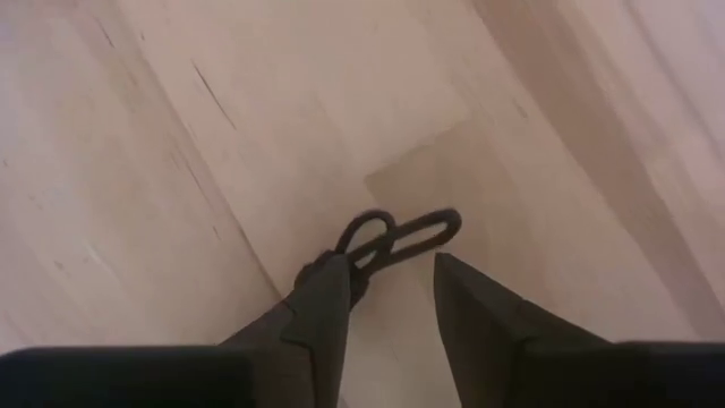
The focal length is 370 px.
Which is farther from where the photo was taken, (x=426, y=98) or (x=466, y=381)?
(x=426, y=98)

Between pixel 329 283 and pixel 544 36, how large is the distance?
120mm

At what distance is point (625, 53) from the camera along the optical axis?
0.437ft

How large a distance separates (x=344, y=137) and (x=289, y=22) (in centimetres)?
4.6

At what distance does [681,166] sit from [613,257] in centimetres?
4.2

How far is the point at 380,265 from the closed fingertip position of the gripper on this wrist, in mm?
18

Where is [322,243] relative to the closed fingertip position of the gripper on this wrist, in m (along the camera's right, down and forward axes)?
(-0.024, -0.006, 0.023)

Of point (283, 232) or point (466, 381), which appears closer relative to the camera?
point (466, 381)

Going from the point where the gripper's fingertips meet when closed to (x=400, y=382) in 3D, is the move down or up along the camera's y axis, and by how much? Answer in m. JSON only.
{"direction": "down", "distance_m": 0.045}

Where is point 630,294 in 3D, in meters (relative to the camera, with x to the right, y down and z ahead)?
(0.100, 0.032, 0.134)

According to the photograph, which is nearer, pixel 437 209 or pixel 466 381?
pixel 466 381

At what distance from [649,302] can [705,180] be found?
0.161ft

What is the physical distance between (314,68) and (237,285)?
8.2cm

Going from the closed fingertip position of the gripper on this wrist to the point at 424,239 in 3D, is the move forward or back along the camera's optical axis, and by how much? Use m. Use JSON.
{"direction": "forward", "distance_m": 0.023}

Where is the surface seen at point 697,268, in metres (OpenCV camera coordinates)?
(0.124, 0.023, 0.134)

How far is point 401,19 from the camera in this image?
0.13m

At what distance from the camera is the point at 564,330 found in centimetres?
6.3

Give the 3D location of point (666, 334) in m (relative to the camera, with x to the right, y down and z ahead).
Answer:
(0.113, 0.047, 0.134)

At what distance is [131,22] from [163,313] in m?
0.10

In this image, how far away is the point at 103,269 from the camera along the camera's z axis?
0.13m

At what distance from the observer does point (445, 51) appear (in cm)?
13.2

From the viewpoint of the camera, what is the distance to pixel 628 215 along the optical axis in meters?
0.13

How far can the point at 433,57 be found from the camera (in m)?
0.13

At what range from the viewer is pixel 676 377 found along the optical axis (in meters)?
0.04

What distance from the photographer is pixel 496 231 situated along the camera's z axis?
0.13 metres
